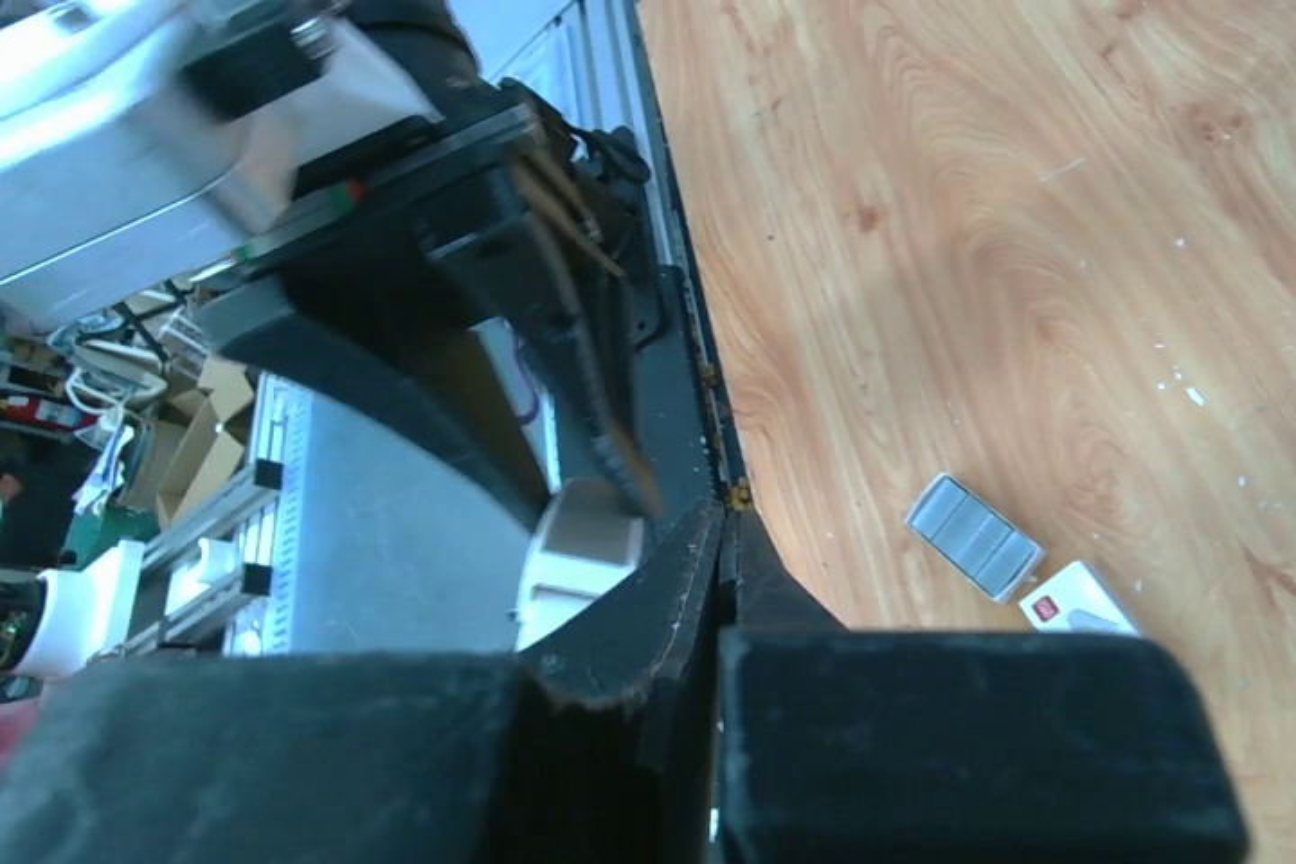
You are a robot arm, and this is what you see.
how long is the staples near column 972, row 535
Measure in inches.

Approximately 2.2 in.

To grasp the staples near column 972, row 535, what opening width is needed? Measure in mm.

roughly 30 mm

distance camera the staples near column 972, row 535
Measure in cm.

About 33.0 cm.

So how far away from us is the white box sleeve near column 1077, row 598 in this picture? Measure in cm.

The camera is 29.5 cm from the white box sleeve near column 1077, row 598.

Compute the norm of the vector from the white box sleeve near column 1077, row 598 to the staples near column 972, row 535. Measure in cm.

It's about 5.0 cm.

